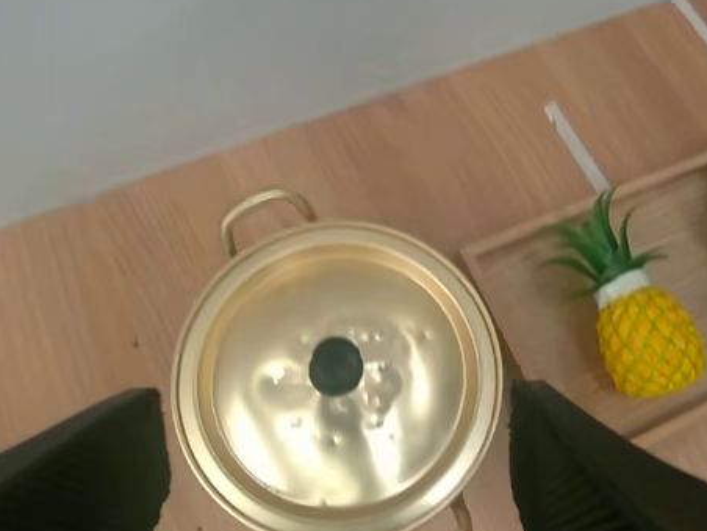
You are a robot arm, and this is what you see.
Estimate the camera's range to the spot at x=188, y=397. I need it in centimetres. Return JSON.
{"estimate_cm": 32.0}
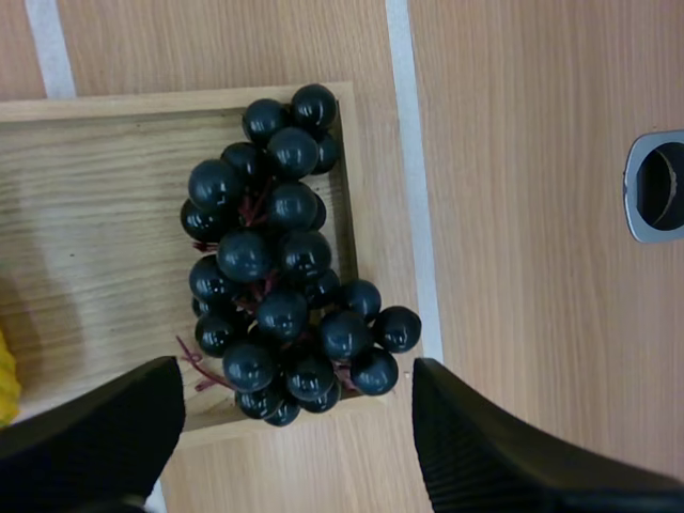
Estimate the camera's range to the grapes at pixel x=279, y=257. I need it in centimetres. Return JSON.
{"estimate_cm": 15.5}
